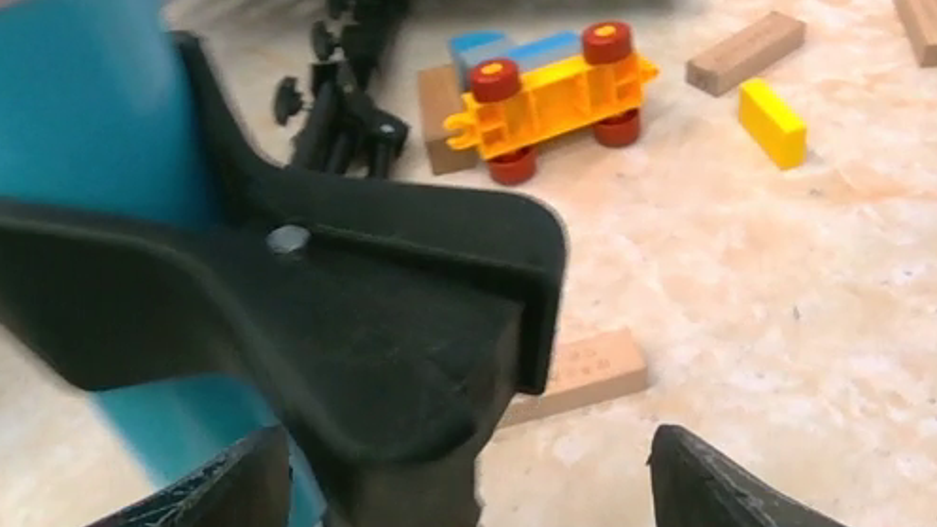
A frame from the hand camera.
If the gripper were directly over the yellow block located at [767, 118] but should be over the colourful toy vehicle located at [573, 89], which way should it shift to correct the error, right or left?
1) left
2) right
1
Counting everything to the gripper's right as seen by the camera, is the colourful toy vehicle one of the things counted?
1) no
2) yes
2
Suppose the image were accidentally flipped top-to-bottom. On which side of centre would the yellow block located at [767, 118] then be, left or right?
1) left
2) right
2
